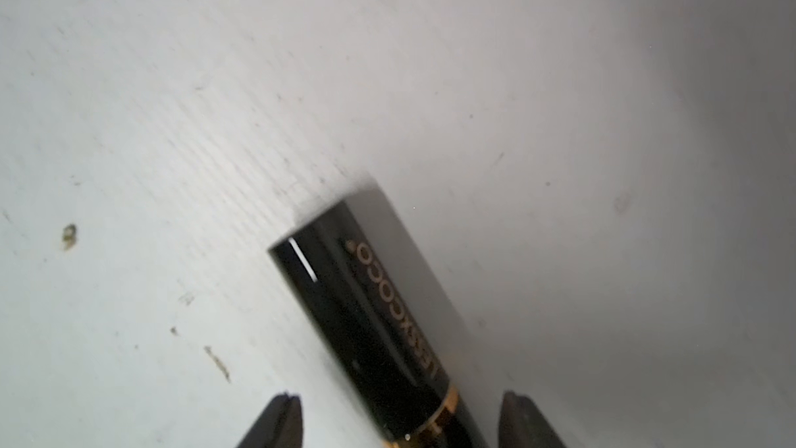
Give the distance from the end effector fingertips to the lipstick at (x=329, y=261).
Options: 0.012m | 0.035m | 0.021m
0.035m
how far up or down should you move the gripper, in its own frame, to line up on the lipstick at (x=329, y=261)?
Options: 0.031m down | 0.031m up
0.031m up
